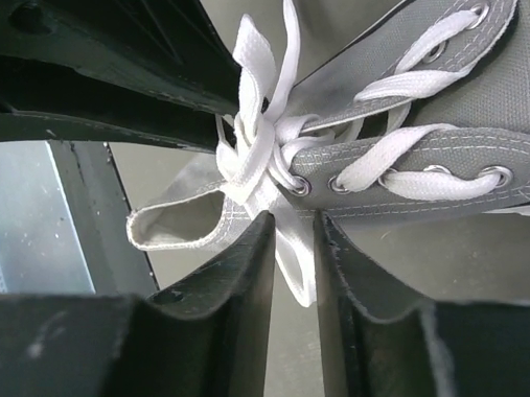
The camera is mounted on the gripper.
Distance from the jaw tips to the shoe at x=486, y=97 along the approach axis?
0.5in.
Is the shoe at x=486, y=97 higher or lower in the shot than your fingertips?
Higher.
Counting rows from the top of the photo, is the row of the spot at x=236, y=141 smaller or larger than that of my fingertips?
Smaller.
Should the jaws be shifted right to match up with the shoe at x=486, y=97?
Yes.
